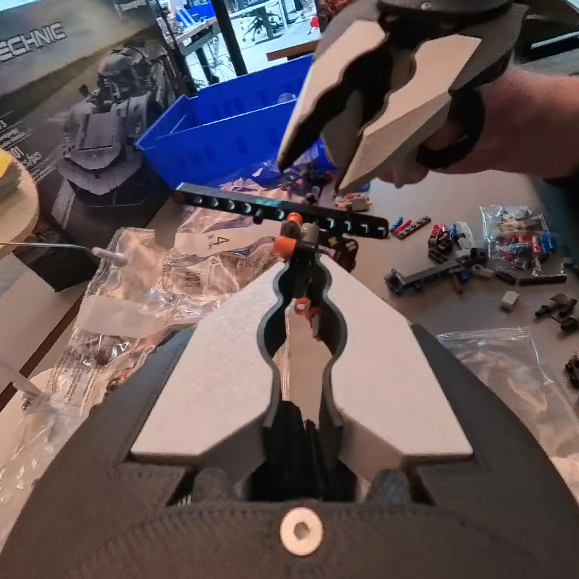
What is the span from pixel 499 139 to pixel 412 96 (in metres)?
0.137

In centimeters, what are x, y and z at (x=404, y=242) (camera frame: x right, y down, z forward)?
(11.5, -4.6, 33.6)

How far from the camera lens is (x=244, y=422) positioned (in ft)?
0.225

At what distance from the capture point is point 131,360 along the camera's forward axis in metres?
0.317

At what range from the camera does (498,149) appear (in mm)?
250

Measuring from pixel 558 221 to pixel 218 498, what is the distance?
0.344m

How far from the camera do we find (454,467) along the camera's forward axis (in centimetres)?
6.0

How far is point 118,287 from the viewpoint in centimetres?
36.8

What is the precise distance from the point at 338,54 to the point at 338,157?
0.050 meters

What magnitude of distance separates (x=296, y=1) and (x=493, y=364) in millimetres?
6044

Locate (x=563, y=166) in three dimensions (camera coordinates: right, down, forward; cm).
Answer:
(21.9, -9.8, 26.4)

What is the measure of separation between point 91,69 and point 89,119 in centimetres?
6.6

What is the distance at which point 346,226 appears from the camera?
15.0cm

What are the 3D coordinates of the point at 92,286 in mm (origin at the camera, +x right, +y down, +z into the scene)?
(-200, -2, 358)

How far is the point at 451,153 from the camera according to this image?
204mm

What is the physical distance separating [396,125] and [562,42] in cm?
45.4

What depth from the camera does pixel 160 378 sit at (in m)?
0.080

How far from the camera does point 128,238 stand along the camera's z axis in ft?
1.333
